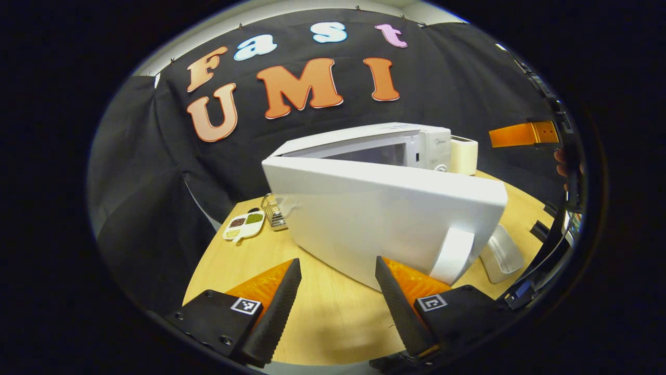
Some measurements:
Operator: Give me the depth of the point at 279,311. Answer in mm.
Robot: roughly 73 mm
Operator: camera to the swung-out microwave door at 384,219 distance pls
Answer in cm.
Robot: roughly 14.6 cm
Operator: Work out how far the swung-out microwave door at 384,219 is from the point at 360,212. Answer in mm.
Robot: roughly 29 mm
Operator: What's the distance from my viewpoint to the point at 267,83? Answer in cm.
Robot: roughly 61.5 cm
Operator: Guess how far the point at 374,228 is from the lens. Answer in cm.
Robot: roughly 16.2 cm
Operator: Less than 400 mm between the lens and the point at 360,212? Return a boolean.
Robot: true
